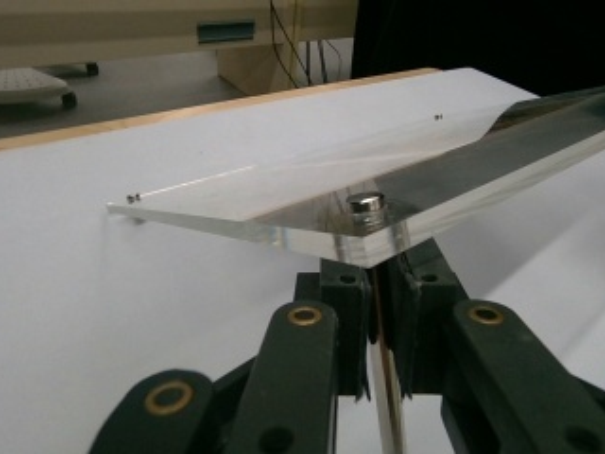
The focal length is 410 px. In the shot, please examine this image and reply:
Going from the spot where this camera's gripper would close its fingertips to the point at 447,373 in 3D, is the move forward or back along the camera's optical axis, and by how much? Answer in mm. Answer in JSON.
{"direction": "back", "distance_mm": 39}

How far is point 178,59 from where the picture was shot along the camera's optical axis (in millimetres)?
2126

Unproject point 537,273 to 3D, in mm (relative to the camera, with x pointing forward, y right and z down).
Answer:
(260, 155, 31)

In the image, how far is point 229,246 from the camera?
254 mm

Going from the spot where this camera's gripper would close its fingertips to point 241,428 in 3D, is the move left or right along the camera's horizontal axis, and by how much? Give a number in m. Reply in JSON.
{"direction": "left", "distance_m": 0.024}

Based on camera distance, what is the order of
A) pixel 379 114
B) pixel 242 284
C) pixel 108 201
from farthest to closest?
pixel 379 114 > pixel 108 201 > pixel 242 284

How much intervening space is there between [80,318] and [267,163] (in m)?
0.176

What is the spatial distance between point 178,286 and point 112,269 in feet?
0.128

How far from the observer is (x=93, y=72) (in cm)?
185.7

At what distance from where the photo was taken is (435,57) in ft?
3.960

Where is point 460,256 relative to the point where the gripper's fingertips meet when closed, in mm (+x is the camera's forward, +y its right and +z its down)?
(153, 88, 12)

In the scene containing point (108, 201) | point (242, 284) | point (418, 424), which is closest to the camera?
point (418, 424)

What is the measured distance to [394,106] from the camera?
1.470 ft

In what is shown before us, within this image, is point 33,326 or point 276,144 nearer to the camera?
point 33,326

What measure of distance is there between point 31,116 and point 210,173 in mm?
1541

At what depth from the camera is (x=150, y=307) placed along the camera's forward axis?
0.216m

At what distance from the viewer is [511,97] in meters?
0.514

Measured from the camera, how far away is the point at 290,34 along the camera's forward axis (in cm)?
150.3

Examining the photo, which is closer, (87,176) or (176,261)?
(176,261)

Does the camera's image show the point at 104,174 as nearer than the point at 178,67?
Yes

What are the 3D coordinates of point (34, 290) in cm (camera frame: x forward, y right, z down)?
(21.8, -13.6, 3.2)

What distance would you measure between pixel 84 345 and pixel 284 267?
4.23 inches

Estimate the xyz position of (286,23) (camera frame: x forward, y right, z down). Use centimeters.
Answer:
(147.5, -5.6, -72.9)

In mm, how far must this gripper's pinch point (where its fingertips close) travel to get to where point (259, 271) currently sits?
136

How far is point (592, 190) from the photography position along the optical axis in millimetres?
354

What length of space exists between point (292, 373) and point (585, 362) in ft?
0.724

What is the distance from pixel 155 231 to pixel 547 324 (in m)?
0.240
